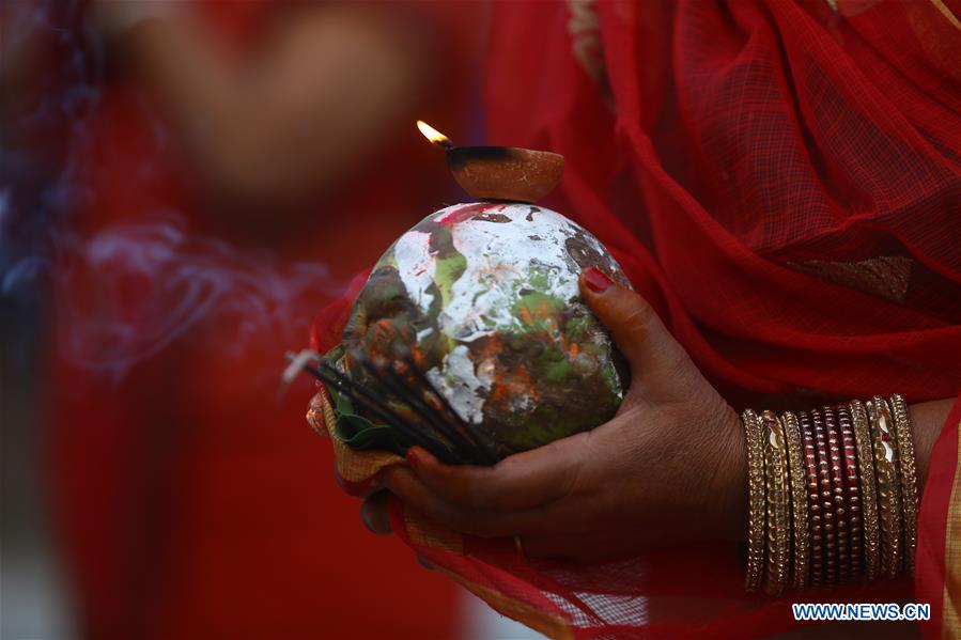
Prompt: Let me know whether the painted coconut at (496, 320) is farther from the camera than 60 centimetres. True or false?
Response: false

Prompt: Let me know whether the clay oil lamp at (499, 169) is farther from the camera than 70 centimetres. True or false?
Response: false

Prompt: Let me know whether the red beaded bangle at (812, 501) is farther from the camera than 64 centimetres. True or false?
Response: false

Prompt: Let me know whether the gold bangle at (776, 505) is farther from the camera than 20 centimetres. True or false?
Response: true

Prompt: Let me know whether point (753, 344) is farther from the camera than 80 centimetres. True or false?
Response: false

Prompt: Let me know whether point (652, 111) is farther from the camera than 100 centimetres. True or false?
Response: false

